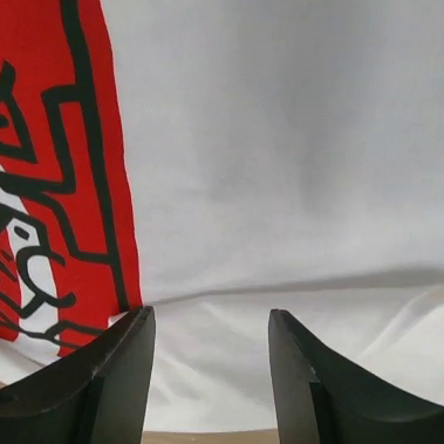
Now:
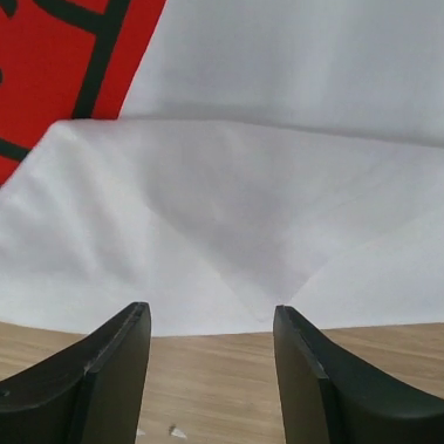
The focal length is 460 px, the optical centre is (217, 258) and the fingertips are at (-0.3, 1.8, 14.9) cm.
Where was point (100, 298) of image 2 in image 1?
[183, 412]
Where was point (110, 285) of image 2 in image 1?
[186, 404]
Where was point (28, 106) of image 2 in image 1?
[95, 308]
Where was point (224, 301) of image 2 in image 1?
[253, 409]
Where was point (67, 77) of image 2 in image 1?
[106, 290]
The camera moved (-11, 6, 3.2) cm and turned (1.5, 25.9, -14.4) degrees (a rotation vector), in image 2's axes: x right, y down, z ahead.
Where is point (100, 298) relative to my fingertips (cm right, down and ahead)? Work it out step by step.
In image 1: (183, 412)
Lens distortion: small
Without the rotation = (183, 412) rotated by (-1.5, -25.9, 14.4) degrees = (-99, 409)
Disparity in x = -99 − 100 = -199 px
Pixels from centre = -99 − 217 = -316 px
Depth = (focal length × move right − pixels from centre × move ahead) / disparity = (460 × (-11) − (-316) × 3.2) / (-199) = (-5060 − (-1011.2)) / (-199) = -4048.8 / (-199) = 20.3 cm
Right of the camera = (x − centre x) × depth / focal length = (100 − 217) × 20.3 / 460 = -5.2 cm
Down from the camera = (y − centre y) × depth / focal length = (298 − 258) × 20.3 / 460 = 1.8 cm
From the fingertips = (right, down, depth) − fingertips = (-5.2, 1.8, 20.3) − (-0.3, 1.8, 14.9) = (-4.9, 0.0, 5.4) cm
Is that point where the fingertips would close? no
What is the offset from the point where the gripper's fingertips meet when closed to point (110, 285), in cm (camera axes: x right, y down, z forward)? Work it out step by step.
In image 1: (186, 404)
Lens distortion: small
Without the rotation = (186, 404) rotated by (-1.5, -25.9, 14.4) degrees = (-92, 400)
Disparity in x = -92 − 110 = -202 px
Pixels from centre = -92 − 217 = -309 px
Depth = (focal length × move right − pixels from centre × move ahead) / disparity = (460 × (-11) − (-309) × 3.2) / (-202) = (-5060 − (-988.8)) / (-202) = -4071.2 / (-202) = 20.2 cm
Right of the camera = (x − centre x) × depth / focal length = (110 − 217) × 20.2 / 460 = -4.7 cm
Down from the camera = (y − centre y) × depth / focal length = (285 − 258) × 20.2 / 460 = 1.2 cm
From the fingertips = (right, down, depth) − fingertips = (-4.7, 1.2, 20.2) − (-0.3, 1.8, 14.9) = (-4.4, -0.6, 5.3) cm
Is that point where the fingertips would close? no
